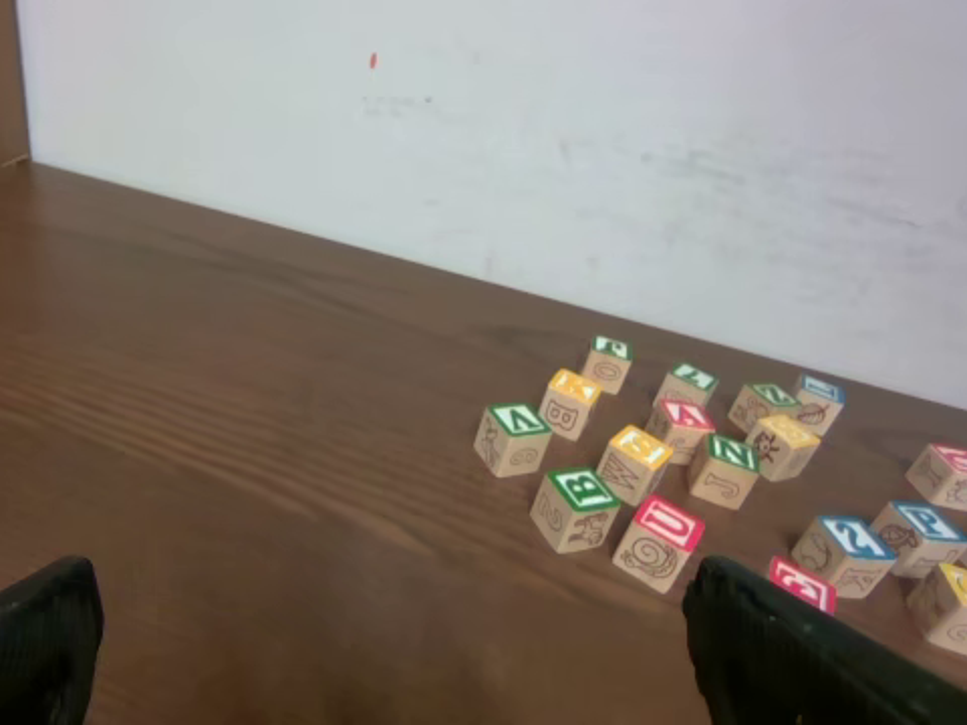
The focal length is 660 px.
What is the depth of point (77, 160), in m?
0.680
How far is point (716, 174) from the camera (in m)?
0.532
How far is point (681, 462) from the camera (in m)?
0.419
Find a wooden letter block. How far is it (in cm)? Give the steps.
Pixel: (661, 536)
Edges: (639, 576), (677, 509)
Size in pixels = √((677 - 639)² + (576 - 509)²) = 77 px
True size ≈ 3.9 cm
Depth = focal length · true size / size in pixels = 660 · 3.9 / 77 = 33.4 cm
